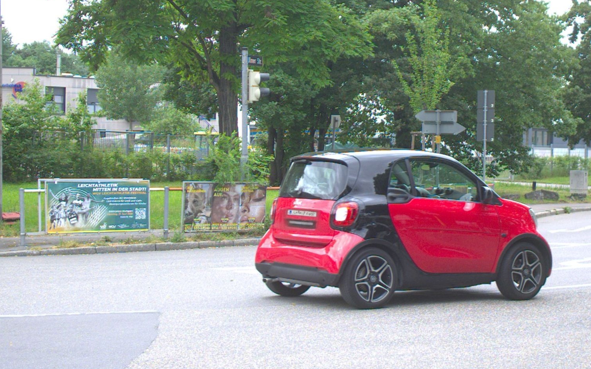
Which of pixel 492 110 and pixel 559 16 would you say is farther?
pixel 559 16

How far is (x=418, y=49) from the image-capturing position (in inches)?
1875

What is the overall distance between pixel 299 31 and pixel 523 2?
75.0 ft

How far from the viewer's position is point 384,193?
12673 mm

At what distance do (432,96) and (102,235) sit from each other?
2046cm

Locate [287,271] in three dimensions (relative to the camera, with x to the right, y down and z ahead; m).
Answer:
(-0.08, 0.82, 12.68)

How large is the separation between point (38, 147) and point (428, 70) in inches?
554

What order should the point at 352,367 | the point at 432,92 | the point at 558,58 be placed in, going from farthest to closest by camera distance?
the point at 558,58
the point at 432,92
the point at 352,367

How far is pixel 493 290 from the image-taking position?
1329cm

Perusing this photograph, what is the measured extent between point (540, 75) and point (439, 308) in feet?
118

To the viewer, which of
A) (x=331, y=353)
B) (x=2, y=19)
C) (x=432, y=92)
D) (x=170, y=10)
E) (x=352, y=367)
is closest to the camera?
(x=352, y=367)

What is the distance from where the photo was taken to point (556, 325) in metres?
11.8

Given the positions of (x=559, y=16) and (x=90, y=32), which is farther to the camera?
(x=559, y=16)

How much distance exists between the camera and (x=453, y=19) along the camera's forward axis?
152ft

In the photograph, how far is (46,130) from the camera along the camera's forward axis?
47510mm

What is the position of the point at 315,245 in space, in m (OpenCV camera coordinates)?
(0.19, 0.55, 12.43)

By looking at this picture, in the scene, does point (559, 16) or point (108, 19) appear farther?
point (559, 16)

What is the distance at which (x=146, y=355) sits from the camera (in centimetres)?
985

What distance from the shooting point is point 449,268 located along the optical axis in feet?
42.8

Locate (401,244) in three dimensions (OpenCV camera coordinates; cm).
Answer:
(100, 56, 1275)

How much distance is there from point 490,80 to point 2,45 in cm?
2813

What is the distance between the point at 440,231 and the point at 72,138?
124 ft

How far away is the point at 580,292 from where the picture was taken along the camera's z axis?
14.8 meters
